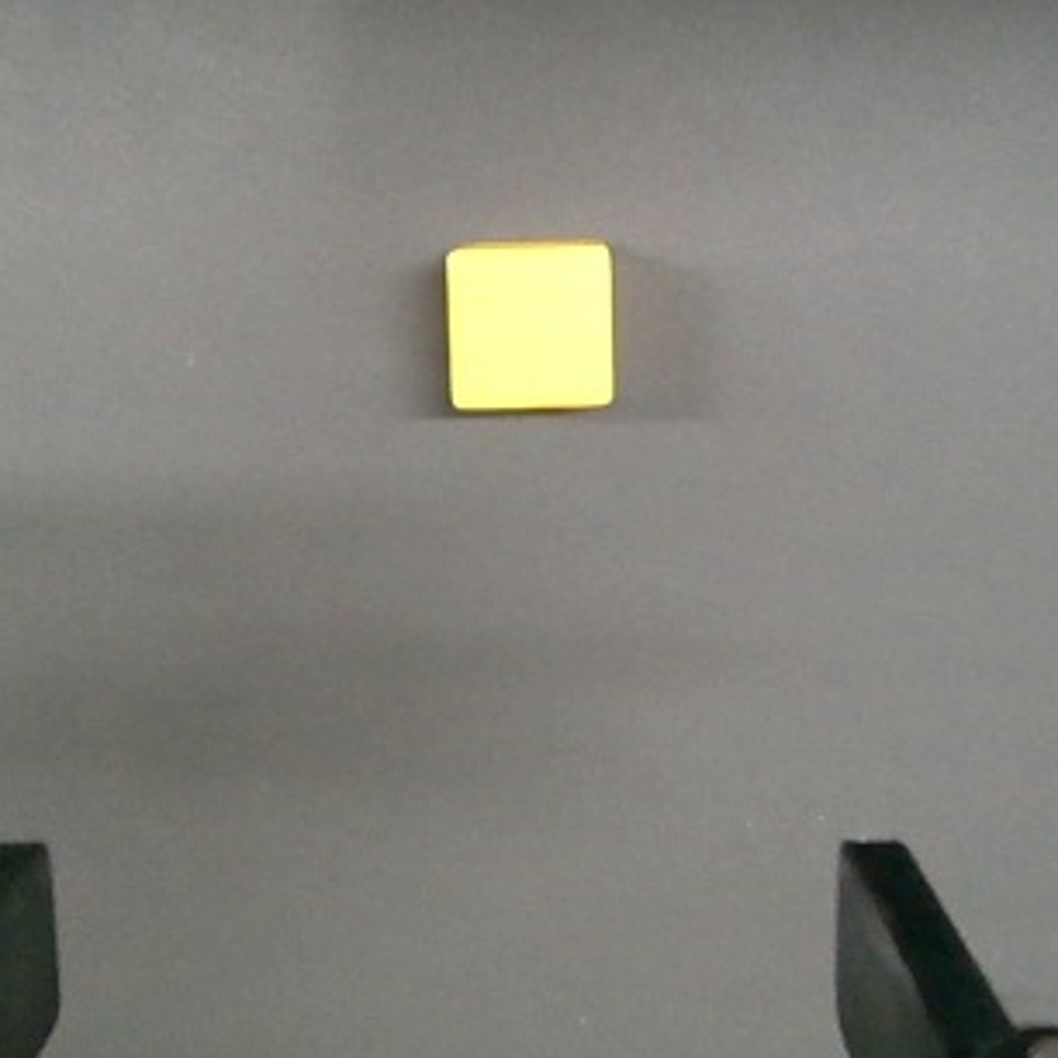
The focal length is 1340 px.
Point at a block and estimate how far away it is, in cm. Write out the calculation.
Pixel: (523, 305)
Opposite edges: (447, 326), (613, 326)
Apparent size = 613 - 447 = 166 px
True size ≈ 5.1 cm
Distance = focal length × true size / apparent size = 1340 × 5.1 / 166 = 41.2 cm
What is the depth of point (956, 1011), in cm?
11.4
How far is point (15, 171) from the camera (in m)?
0.459
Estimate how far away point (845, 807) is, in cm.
48.3
